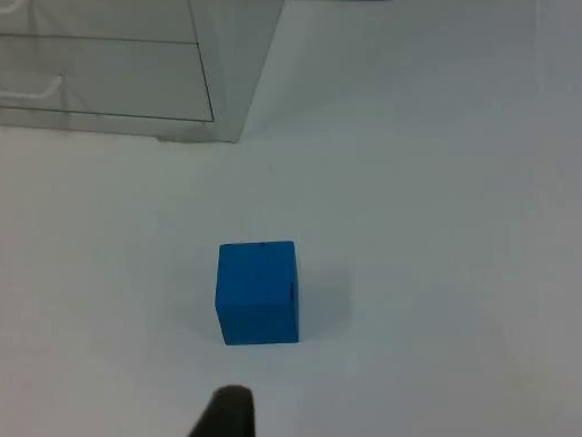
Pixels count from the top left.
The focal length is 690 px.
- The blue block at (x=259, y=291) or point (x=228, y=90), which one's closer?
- the blue block at (x=259, y=291)
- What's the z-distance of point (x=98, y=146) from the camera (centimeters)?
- ~59.3 cm
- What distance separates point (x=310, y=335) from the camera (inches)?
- ~17.6 in
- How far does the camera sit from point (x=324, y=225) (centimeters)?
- ~51.3 cm
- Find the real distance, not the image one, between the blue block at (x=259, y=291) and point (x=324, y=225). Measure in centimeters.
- ~11.3 cm
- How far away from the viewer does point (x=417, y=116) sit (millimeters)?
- ~591 mm
